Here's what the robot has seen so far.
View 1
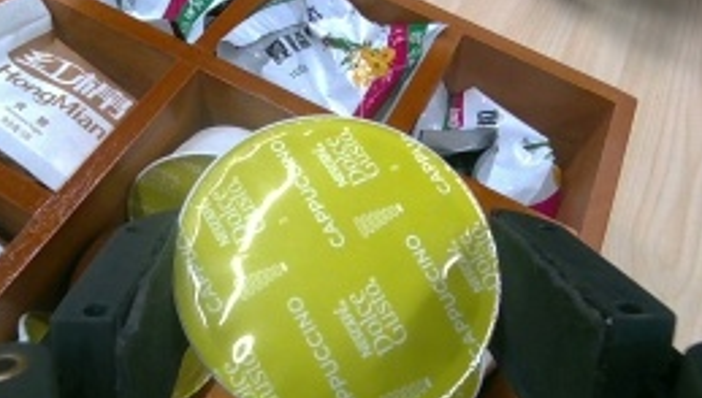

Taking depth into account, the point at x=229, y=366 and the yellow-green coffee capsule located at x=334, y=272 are 0.021 m apart.
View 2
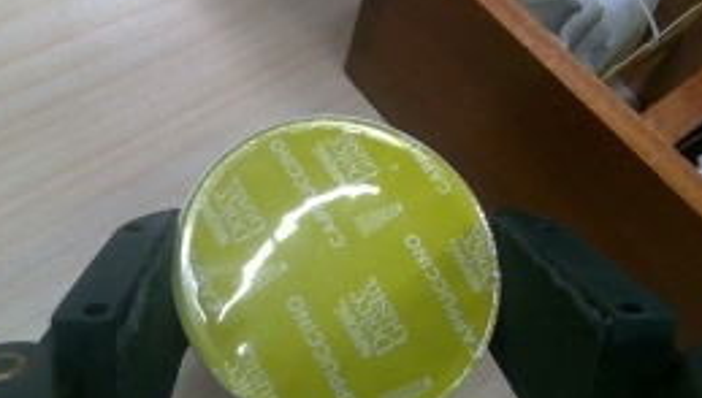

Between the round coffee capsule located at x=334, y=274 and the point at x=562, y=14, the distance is 0.084 m.
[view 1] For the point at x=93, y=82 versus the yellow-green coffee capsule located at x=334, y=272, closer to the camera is the yellow-green coffee capsule located at x=334, y=272.
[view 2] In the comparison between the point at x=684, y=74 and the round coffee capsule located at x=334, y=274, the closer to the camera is the round coffee capsule located at x=334, y=274.
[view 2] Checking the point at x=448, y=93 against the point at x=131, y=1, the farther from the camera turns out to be the point at x=131, y=1.
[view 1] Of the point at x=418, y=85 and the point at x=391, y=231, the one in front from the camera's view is the point at x=391, y=231.
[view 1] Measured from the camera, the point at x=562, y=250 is 0.088 m away.
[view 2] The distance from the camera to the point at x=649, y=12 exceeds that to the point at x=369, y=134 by 0.051 m.
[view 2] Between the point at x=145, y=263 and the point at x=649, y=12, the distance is 0.126 m.
